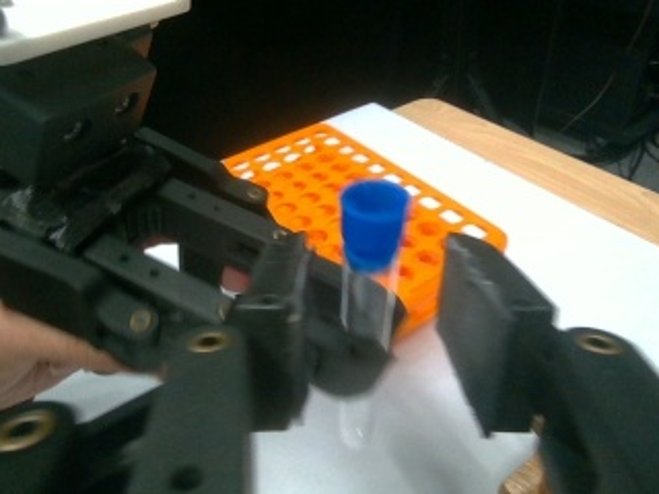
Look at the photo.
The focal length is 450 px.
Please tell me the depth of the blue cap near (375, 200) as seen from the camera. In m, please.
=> Depth: 0.11 m.
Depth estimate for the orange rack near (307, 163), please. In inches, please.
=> About 16 in from the camera.
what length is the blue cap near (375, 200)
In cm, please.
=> It measures roughly 2 cm.
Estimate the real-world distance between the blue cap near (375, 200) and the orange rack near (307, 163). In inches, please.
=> Just about 12 in.
